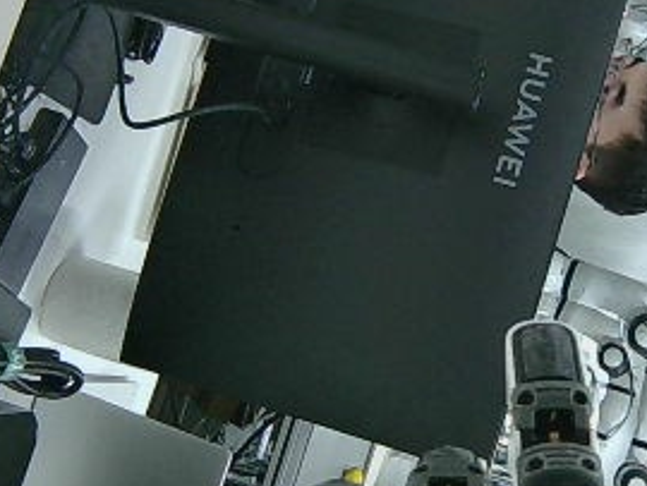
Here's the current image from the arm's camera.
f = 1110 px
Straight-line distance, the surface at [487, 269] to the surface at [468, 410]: 0.102 metres.
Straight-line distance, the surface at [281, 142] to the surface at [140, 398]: 0.429 metres.
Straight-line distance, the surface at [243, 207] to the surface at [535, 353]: 0.641 metres.
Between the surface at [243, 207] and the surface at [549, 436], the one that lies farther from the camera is the surface at [243, 207].
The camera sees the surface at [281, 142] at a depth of 0.855 metres.
